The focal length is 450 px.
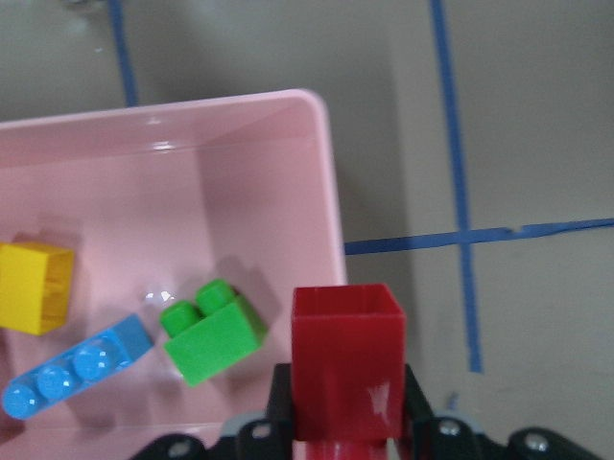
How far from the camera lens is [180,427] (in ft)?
1.105

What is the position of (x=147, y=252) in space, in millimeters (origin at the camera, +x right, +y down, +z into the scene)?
(-119, 17, 330)

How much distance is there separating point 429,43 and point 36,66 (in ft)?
0.943

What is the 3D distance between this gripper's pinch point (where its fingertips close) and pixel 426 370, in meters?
0.182

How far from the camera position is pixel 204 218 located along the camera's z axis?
1.064ft

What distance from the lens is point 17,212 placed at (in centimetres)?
33.7

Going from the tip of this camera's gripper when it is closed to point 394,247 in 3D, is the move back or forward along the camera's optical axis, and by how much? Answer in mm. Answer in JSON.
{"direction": "forward", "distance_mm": 156}

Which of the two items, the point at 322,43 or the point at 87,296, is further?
the point at 87,296

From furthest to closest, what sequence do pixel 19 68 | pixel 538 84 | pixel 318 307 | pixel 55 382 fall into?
pixel 19 68, pixel 538 84, pixel 55 382, pixel 318 307

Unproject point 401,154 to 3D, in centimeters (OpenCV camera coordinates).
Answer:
(6.5, -5.3, 31.2)

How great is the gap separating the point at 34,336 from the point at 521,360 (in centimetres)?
36.4

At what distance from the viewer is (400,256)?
1.038 ft

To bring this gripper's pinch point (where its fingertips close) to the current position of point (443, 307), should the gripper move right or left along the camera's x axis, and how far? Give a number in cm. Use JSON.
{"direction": "right", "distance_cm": 8.4}

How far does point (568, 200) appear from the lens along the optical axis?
0.305 meters

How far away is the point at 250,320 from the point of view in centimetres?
30.7

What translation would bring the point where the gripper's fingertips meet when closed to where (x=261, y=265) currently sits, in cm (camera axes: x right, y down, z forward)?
(-4.6, -3.2, 16.3)

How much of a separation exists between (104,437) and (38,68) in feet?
0.932

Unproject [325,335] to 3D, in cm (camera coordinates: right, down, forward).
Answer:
(0.5, 2.9, 12.1)

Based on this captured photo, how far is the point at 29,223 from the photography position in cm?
33.7

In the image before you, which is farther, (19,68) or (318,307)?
(19,68)

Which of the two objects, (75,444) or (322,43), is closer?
(322,43)

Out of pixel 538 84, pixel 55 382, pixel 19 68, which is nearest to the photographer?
pixel 55 382

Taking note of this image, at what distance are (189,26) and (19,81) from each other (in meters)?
0.137

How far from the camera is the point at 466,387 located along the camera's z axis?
31.9 cm

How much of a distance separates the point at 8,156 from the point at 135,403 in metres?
0.199

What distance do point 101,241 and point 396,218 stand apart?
0.218 meters

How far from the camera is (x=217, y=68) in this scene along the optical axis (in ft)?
1.051
